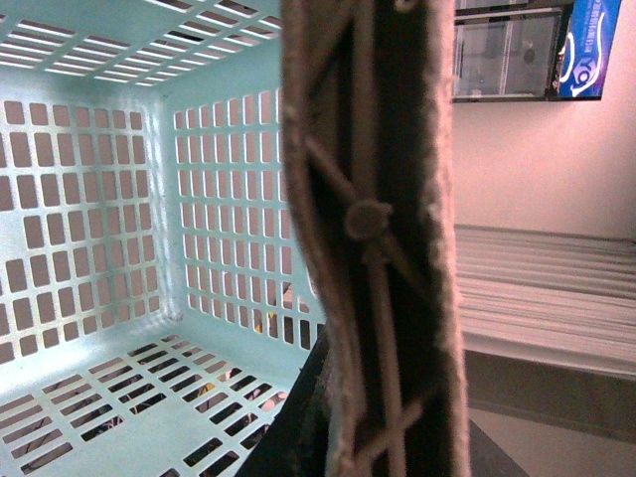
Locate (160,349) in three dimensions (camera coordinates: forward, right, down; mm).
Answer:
(330, -131, 88)

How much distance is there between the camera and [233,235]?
1.024ft

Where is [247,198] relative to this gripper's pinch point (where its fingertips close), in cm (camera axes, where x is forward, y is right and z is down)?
(19.4, -6.1, -5.5)

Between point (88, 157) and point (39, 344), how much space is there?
0.460 ft

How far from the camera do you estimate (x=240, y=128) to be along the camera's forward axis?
0.28 metres

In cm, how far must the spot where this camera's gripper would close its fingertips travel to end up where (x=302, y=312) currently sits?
18.5

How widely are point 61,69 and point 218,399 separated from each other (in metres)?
0.25

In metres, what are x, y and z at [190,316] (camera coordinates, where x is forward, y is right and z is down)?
(0.357, -0.115, 0.065)

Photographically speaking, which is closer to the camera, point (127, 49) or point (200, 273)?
point (127, 49)

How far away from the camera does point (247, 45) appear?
24.3cm

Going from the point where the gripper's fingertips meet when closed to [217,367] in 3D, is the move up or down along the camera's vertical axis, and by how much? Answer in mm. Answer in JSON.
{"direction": "down", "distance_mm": 75}

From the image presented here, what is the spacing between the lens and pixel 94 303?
1.023 feet

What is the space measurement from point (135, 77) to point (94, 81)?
0.094ft

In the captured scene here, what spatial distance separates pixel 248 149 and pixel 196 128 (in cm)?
5.5

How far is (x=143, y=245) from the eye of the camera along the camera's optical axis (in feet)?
1.10

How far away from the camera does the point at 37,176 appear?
0.875 feet

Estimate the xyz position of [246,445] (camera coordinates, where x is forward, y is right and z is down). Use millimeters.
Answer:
(239, -43, 123)

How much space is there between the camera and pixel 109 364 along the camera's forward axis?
31.1cm

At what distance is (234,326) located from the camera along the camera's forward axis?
0.33 metres

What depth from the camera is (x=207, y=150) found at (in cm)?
30.7

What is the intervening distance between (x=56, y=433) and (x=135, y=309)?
0.368ft

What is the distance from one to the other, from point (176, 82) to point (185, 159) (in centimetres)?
5.8

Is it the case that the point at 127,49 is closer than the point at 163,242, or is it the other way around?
the point at 127,49
